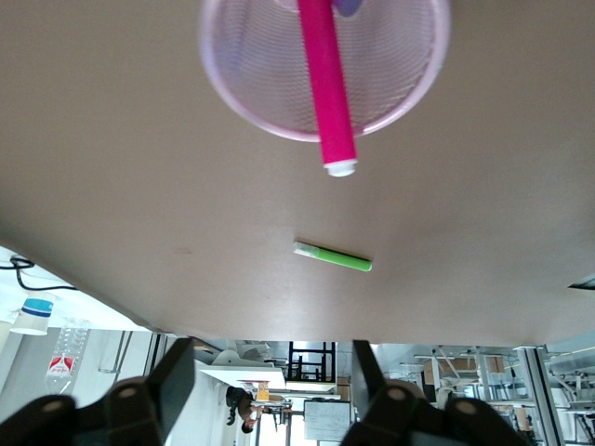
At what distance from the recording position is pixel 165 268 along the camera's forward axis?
0.601 m

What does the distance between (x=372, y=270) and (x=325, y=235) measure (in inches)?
5.54

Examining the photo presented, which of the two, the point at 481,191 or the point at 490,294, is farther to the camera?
the point at 490,294

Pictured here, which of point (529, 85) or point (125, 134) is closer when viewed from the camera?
point (529, 85)

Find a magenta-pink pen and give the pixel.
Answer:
(327,84)

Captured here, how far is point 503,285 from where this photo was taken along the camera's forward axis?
0.608 m

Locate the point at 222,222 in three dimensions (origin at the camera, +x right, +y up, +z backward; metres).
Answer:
(-0.096, 0.002, -0.449)

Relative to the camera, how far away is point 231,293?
27.85 inches

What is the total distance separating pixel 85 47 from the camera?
9.39 inches

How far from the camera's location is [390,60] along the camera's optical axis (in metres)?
0.156

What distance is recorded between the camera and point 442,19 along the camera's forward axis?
12.2 centimetres

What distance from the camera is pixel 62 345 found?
3.094ft

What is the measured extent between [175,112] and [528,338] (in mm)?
1056

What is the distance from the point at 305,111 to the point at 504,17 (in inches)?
5.48

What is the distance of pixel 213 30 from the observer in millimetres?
131

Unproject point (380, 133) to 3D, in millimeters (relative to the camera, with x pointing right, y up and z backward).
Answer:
(67, 76, -298)

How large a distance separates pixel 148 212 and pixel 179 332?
2.519 feet

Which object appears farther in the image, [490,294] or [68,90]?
[490,294]
